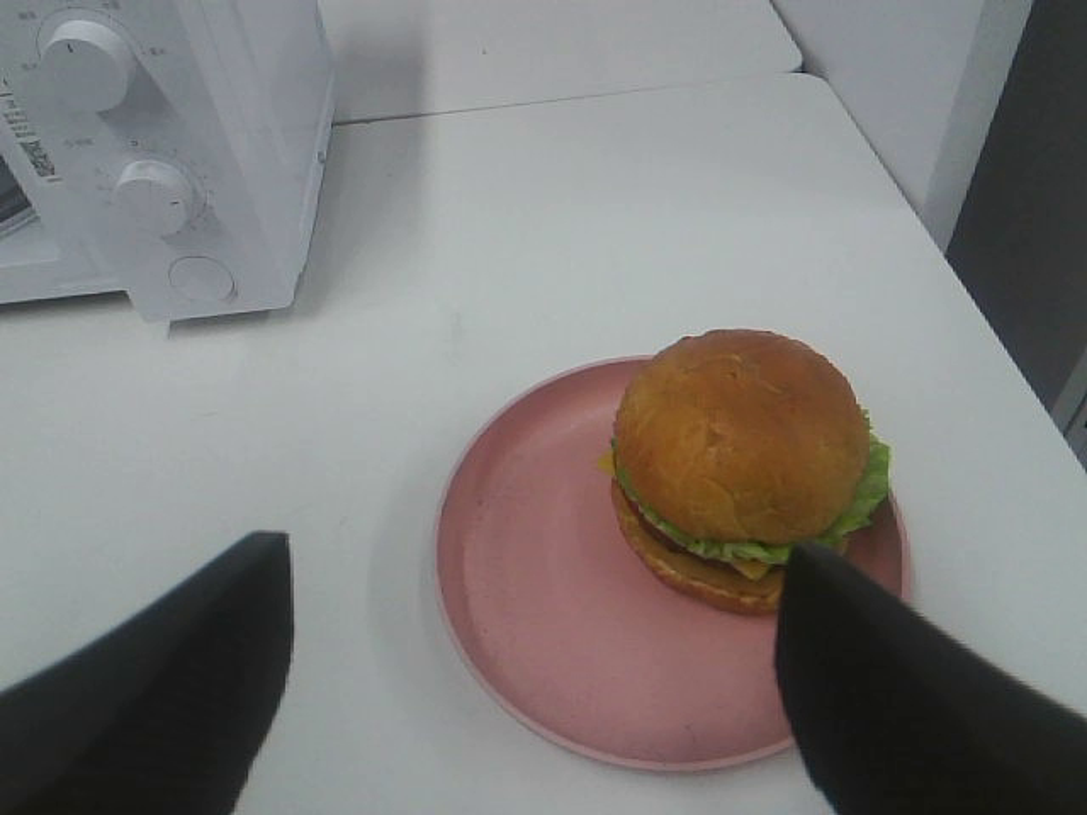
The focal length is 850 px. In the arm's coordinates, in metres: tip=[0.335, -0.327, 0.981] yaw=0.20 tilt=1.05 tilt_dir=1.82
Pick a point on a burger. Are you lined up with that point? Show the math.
Burger: at (739, 442)
Spot straight below the gripper: below the image
Offset right in the image ≈ 0.066 m
Offset up in the image ≈ 0.128 m
Image right, in the arm's axes = (cos(yaw), sin(yaw)) = (cos(0.20), sin(0.20)) = (0.980, 0.199)
Image up, in the arm's axes = (-sin(yaw), cos(yaw)) = (-0.199, 0.980)
Move = offset right · image right + offset up · image up = 0.066 · (0.980, 0.199) + 0.128 · (-0.199, 0.980) = (0.039, 0.139) m
Target = tip + move = (0.335, -0.327) + (0.039, 0.139) = (0.374, -0.188) m
Distance to move = √(0.039² + 0.139²) = 0.144 m
Lined up (within 0.02 m)? 0.144 ≥ 0.02, so no
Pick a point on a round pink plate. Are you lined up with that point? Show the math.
Round pink plate: at (512, 511)
Spot straight below the gripper: below the image
Offset right in the image ≈ -0.028 m
Offset up in the image ≈ 0.156 m
Image right, in the arm's axes = (cos(yaw), sin(yaw)) = (cos(0.20), sin(0.20)) = (0.980, 0.199)
Image up, in the arm's axes = (-sin(yaw), cos(yaw)) = (-0.199, 0.980)
Move = offset right · image right + offset up · image up = -0.028 · (0.980, 0.199) + 0.156 · (-0.199, 0.980) = (-0.058, 0.147) m
Target = tip + move = (0.335, -0.327) + (-0.058, 0.147) = (0.277, -0.180) m
Distance to move = √((-0.058)² + 0.147²) = 0.158 m
Lined up (within 0.02 m)? 0.158 ≥ 0.02, so no
